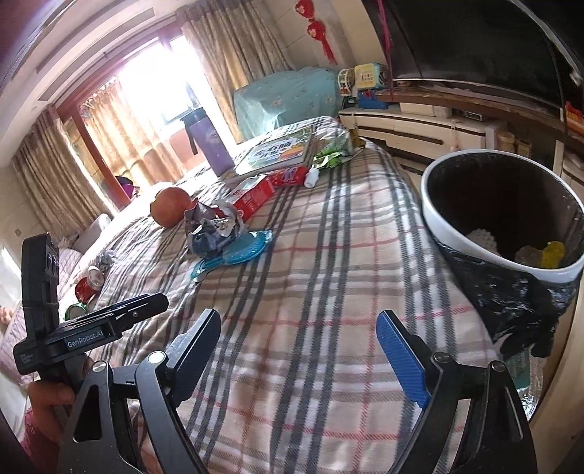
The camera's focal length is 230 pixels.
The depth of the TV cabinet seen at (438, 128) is 84 cm.
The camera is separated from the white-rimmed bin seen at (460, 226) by 23 cm.
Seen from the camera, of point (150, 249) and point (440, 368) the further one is point (150, 249).
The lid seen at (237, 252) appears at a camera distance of 23 cm.
